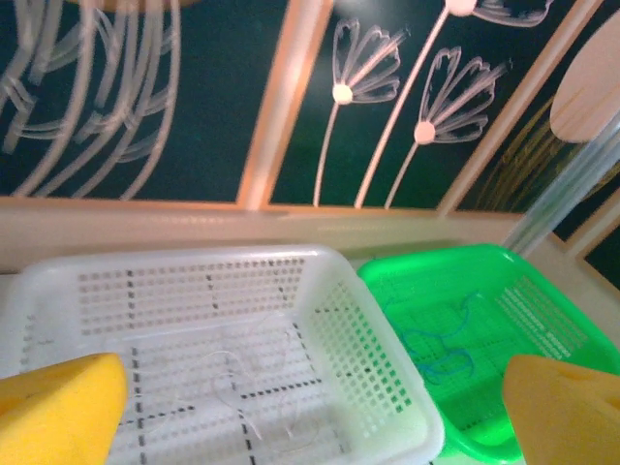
Input: how far behind pixel <395, 446>, depth-wise, is pixel <213, 256>?
(A) 12.3 centimetres
(B) 6.2 centimetres
Output: (B) 6.2 centimetres
Input: Quick one: pixel <475, 24> nearer the lens than pixel <521, 229>?
(A) Yes
(B) No
Output: (A) Yes
Input: Pixel <369, 373> or pixel <578, 107>, farther from camera?
(A) pixel <578, 107>
(B) pixel <369, 373>
Output: (A) pixel <578, 107>
Input: Q: distance between pixel <369, 373> and pixel <578, 107>?
(A) 79.6 centimetres
(B) 53.1 centimetres
(C) 35.4 centimetres
Output: (B) 53.1 centimetres
Input: Determine the distance from pixel <475, 24> to pixel <395, 446>.
(A) 123.7 centimetres
(B) 27.8 centimetres
(C) 75.2 centimetres
(D) 45.8 centimetres
Output: (D) 45.8 centimetres
Input: How far back from the lens is pixel <334, 349>?
(A) 69.9 centimetres
(B) 47.0 centimetres
Output: (B) 47.0 centimetres
Input: What's the straight distance from pixel <521, 229> over to pixel <213, 256>?
(A) 65.8 centimetres
(B) 213.2 centimetres
(C) 97.4 centimetres
(D) 144.1 centimetres
Output: (A) 65.8 centimetres
